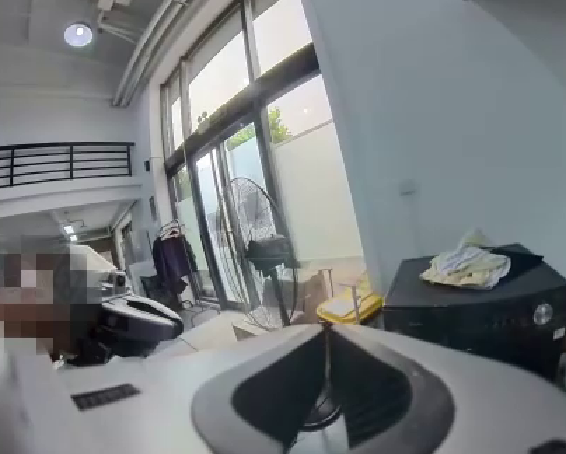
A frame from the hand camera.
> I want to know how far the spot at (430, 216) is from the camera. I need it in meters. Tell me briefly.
1.07 metres, roughly.
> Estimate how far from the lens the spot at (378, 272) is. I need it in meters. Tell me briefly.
1.35 metres.
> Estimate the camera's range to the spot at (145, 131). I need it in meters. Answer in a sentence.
The spot at (145, 131) sits about 3.97 metres away.
